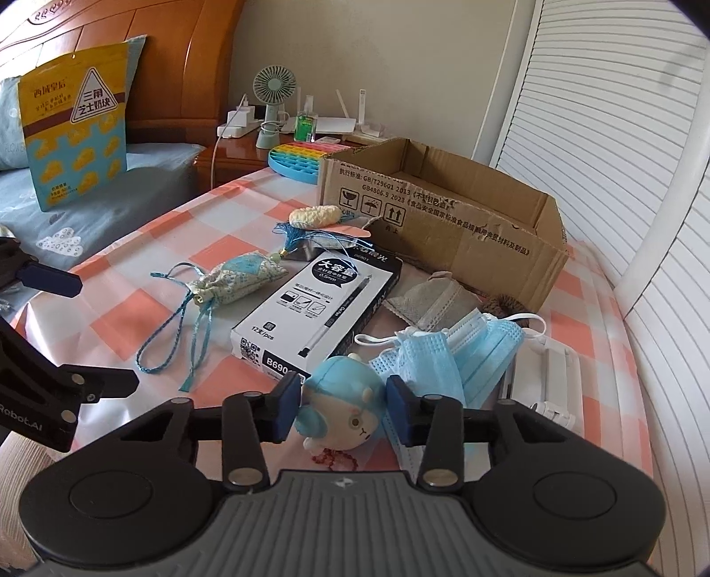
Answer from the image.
### Which is farther from the spot the photo was taken from, the spot at (218,380) or the open cardboard box @ (448,209)?
Between the spot at (218,380) and the open cardboard box @ (448,209), the object deeper in the scene is the open cardboard box @ (448,209).

### How far is the white plastic stand @ (548,377) from where the picture was taken in inches?
The white plastic stand @ (548,377) has a depth from the camera of 7.9 inches.

### Is the camera closer to the grey mask @ (433,300) than to the spot at (606,211)?
Yes.

